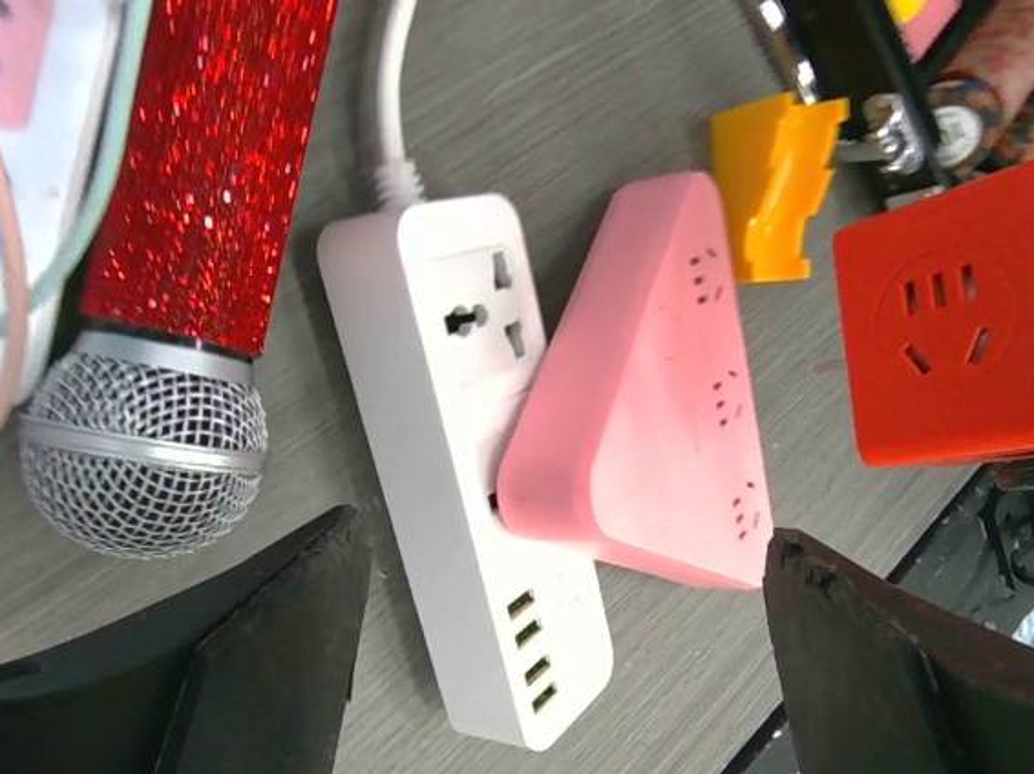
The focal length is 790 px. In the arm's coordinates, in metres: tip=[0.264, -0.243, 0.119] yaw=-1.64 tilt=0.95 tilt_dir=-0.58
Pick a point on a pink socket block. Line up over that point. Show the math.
Pink socket block: pixel (631, 470)
Where the gripper would land: (404, 486)
Gap right in the image ≈ 0.051 m
Gap up in the image ≈ 0.005 m
Image right, in the arm's axes = (cos(yaw), sin(yaw)) = (cos(-1.64), sin(-1.64)) = (-0.069, -0.998)
Image up, in the arm's axes = (-sin(yaw), cos(yaw)) = (0.998, -0.069)
Move = gap right × image right + gap up × image up = 0.051 × (-0.069, -0.998) + 0.005 × (0.998, -0.069) = (0.001, -0.051) m
Goal = tip + move = (0.264, -0.243) + (0.001, -0.051) = (0.265, -0.294) m
Length of the move = √(0.001² + (-0.051)²) = 0.051 m
Already lined up (within 0.02 m)? 0.051 ≥ 0.02, so no
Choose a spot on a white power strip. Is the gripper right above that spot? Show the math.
White power strip: pixel (426, 265)
Where the gripper would land: (404, 486)
Gap right in the image ≈ 0.001 m
Gap up in the image ≈ 0.058 m
Image right, in the arm's axes = (cos(yaw), sin(yaw)) = (cos(-1.64), sin(-1.64)) = (-0.069, -0.998)
Image up, in the arm's axes = (-sin(yaw), cos(yaw)) = (0.998, -0.069)
Move = gap right × image right + gap up × image up = 0.001 × (-0.069, -0.998) + 0.058 × (0.998, -0.069) = (0.058, -0.005) m
Goal = tip + move = (0.264, -0.243) + (0.058, -0.005) = (0.322, -0.248) m
Length of the move = √(0.058² + (-0.005)²) = 0.058 m
Lined up (within 0.02 m)? 0.058 ≥ 0.02, so no
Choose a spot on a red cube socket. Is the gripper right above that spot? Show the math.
Red cube socket: pixel (1007, 283)
Where the gripper would land: (404, 486)
Gap right in the image ≈ 0.086 m
Gap up in the image ≈ 0.049 m
Image right, in the arm's axes = (cos(yaw), sin(yaw)) = (cos(-1.64), sin(-1.64)) = (-0.069, -0.998)
Image up, in the arm's axes = (-sin(yaw), cos(yaw)) = (0.998, -0.069)
Move = gap right × image right + gap up × image up = 0.086 × (-0.069, -0.998) + 0.049 × (0.998, -0.069) = (0.043, -0.089) m
Goal = tip + move = (0.264, -0.243) + (0.043, -0.089) = (0.307, -0.332) m
Length of the move = √(0.043² + (-0.089)²) = 0.099 m
Lined up (within 0.02 m)? 0.099 ≥ 0.02, so no
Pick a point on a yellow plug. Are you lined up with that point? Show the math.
Yellow plug: pixel (775, 135)
Where the gripper would land: (404, 486)
Gap right in the image ≈ 0.139 m
Gap up in the image ≈ 0.115 m
Image right, in the arm's axes = (cos(yaw), sin(yaw)) = (cos(-1.64), sin(-1.64)) = (-0.069, -0.998)
Image up, in the arm's axes = (-sin(yaw), cos(yaw)) = (0.998, -0.069)
Move = gap right × image right + gap up × image up = 0.139 × (-0.069, -0.998) + 0.115 × (0.998, -0.069) = (0.105, -0.147) m
Goal = tip + move = (0.264, -0.243) + (0.105, -0.147) = (0.369, -0.390) m
Length of the move = √(0.105² + (-0.147)²) = 0.181 m
Lined up (within 0.02 m)? 0.181 ≥ 0.02, so no
